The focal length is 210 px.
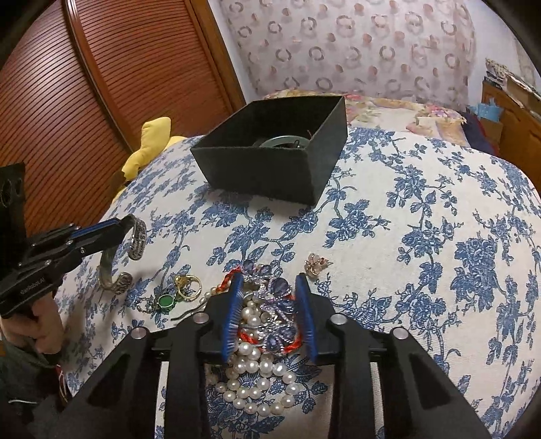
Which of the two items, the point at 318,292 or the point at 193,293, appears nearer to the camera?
the point at 318,292

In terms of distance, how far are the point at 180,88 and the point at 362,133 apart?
3.398 feet

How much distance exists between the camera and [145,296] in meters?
0.162

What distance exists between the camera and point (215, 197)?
0.224m

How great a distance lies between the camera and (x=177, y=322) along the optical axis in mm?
138

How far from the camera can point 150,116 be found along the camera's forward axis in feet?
2.441

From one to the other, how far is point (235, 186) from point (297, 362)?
169mm

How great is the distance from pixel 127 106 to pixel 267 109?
80.1cm

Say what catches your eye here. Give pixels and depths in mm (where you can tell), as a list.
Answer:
- gold ring (187, 287)
- small pink earring (315, 265): 138 mm
- jade bangle (282, 140)
- blue-flowered bedspread (422, 236): 125 mm
- green stone pendant (166, 301): 148 mm

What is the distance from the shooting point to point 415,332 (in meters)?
0.090

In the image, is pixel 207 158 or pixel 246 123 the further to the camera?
pixel 246 123

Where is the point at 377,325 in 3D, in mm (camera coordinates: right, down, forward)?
(64, 58, 102)

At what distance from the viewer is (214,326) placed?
7.6 centimetres

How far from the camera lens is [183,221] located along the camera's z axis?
8.40 inches

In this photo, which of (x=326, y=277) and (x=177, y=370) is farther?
(x=326, y=277)

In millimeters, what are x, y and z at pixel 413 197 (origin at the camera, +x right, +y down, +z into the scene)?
(126, -27, 150)

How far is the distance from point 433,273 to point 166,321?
0.202 metres

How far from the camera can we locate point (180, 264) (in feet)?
0.576
